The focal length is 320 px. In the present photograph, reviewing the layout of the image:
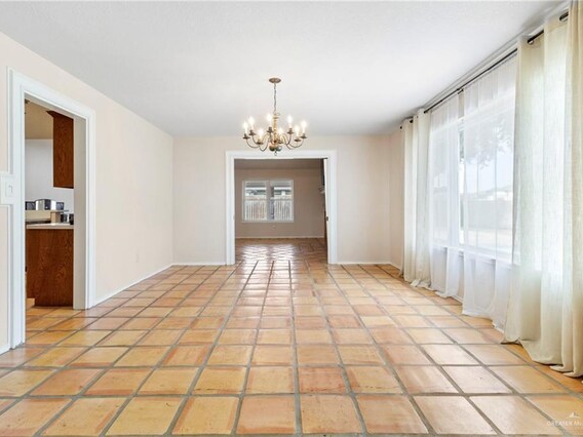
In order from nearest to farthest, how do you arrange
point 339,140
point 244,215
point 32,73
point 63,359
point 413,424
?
point 413,424
point 63,359
point 32,73
point 339,140
point 244,215

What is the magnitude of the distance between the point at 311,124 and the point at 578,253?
3.89m

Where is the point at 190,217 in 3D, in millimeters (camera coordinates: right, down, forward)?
(-1936, -10, 6105)

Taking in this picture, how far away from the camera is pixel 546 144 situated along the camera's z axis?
233 centimetres

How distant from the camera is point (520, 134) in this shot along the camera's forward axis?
2.57 m

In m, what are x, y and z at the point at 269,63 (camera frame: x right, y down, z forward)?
(-0.20, -1.41, 2.94)

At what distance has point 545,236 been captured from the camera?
2.34 metres

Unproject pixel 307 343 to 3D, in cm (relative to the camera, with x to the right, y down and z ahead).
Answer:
(12, 97, 254)

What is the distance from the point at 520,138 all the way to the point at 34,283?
16.0 feet

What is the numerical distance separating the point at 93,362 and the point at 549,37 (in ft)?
12.8

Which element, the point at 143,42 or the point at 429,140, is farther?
the point at 429,140

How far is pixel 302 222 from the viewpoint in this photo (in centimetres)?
1181

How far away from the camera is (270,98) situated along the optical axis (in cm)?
392

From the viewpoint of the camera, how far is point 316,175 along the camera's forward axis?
38.5ft

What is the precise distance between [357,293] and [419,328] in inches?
46.5

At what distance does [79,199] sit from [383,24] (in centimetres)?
334

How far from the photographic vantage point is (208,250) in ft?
20.1

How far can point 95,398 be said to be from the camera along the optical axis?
1.76 meters

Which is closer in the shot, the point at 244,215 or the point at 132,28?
the point at 132,28

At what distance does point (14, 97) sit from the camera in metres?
2.46

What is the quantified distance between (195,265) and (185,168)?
1841 mm

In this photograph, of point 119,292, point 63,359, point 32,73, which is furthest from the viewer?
point 119,292
